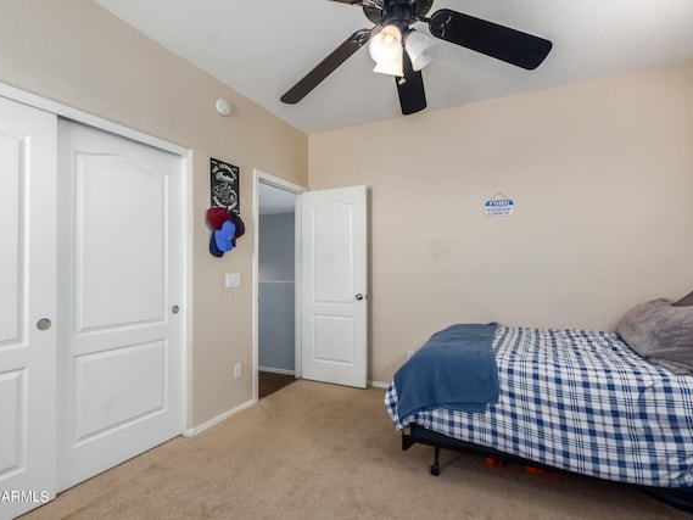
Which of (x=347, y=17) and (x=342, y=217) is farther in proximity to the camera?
(x=342, y=217)

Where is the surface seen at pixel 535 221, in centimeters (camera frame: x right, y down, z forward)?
(159, -33, 292)

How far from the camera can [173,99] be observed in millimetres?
2411

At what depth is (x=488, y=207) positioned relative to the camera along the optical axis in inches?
121

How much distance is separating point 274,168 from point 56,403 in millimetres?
2326

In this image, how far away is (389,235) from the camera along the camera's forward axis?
349 cm

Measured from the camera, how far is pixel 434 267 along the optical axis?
10.8 ft

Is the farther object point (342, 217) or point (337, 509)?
point (342, 217)

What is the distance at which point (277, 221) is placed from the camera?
16.9 feet

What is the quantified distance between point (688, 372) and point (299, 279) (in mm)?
3017

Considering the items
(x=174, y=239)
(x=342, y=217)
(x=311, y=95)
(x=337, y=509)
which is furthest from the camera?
(x=342, y=217)

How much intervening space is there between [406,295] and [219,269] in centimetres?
172

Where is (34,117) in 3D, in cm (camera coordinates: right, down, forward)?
(-153, -70, 175)

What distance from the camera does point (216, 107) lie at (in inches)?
107

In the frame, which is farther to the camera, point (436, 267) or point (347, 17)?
point (436, 267)

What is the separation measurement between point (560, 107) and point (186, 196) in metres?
3.01

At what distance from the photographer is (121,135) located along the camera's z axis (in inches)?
83.8

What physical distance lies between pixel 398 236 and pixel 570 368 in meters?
1.97

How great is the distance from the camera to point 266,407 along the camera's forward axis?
2983 millimetres

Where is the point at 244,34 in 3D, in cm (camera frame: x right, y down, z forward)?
(-65, -143, 223)

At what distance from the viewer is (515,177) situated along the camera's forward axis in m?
2.98

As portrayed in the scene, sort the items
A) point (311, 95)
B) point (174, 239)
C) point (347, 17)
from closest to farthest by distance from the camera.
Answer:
point (347, 17) → point (174, 239) → point (311, 95)

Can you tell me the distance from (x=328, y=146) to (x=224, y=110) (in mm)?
1296
